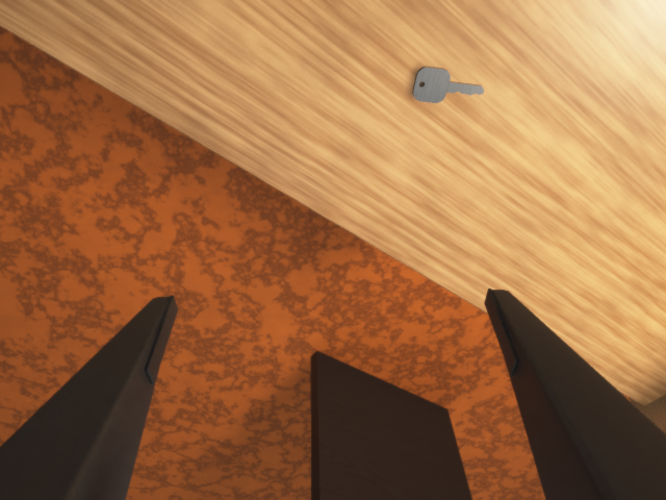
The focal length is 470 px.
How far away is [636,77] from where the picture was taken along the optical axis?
1.133 feet

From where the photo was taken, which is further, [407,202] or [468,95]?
[407,202]

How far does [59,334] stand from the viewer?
60.83 inches

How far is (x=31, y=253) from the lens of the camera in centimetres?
134.3

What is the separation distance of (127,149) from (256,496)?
5.995 ft

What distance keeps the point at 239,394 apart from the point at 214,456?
465mm

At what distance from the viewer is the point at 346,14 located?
312 mm

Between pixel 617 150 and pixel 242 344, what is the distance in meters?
1.406

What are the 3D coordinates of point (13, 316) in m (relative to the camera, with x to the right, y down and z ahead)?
(-1.013, 0.209, 1.486)

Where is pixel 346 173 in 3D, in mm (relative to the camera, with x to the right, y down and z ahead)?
(11, -63, 384)

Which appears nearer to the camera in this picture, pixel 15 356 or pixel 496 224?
pixel 496 224

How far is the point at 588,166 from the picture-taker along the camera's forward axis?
389mm

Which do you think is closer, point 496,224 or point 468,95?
point 468,95

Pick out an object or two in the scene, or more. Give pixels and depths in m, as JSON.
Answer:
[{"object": "key", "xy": [439, 85], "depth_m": 0.340}]

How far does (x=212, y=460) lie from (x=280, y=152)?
6.639 feet

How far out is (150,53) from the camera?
0.322 meters

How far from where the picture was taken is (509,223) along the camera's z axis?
0.421 m

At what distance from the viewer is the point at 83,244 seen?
1331mm
